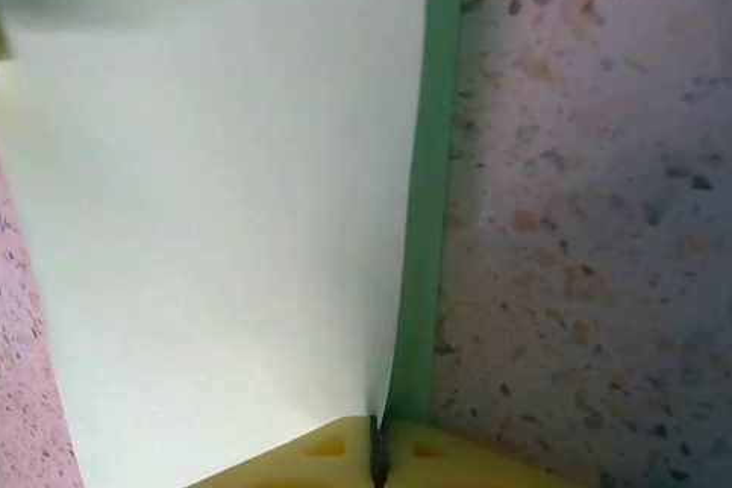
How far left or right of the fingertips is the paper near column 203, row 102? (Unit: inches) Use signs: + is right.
-1.0
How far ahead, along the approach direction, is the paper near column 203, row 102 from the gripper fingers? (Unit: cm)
1.7
